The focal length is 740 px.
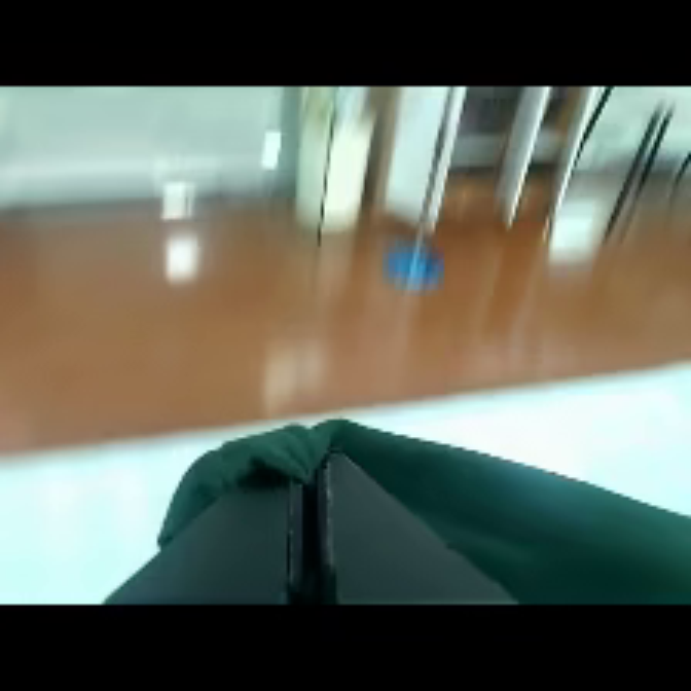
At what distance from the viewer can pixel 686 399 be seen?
1.079 metres

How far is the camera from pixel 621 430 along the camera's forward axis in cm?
101.8

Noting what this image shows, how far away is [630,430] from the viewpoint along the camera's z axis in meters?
1.019

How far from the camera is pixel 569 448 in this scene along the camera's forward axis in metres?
0.981

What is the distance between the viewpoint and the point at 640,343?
1178mm

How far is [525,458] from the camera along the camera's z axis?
0.960 meters

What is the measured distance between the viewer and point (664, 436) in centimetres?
101.4

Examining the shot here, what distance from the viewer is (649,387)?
109.6 centimetres
